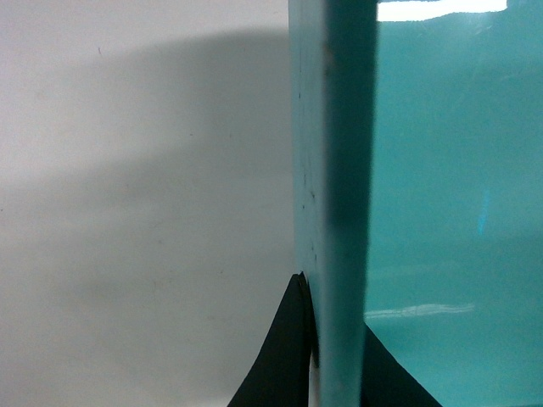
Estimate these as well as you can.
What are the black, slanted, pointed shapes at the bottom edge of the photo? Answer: Gripper fingers
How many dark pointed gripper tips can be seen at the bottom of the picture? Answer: Two
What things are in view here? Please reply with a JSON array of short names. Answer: ["teal object with a glossy face", "pale surface", "black gripper fingers"]
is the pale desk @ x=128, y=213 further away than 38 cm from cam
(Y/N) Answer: N
